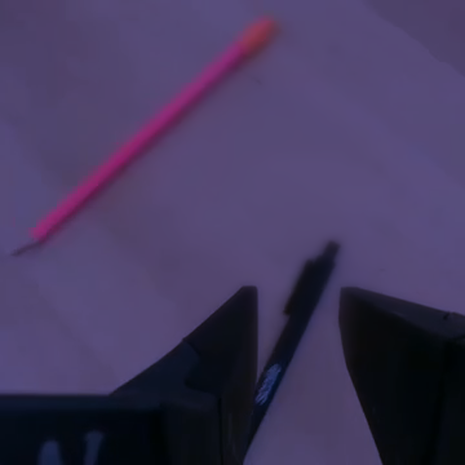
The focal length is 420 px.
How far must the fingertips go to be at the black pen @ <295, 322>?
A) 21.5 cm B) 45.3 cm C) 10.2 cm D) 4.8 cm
C
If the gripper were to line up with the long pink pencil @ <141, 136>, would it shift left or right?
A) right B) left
B
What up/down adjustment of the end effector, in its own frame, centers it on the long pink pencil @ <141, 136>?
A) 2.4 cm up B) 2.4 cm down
A
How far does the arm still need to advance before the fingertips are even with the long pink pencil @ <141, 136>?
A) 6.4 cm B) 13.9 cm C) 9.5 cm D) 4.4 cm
B
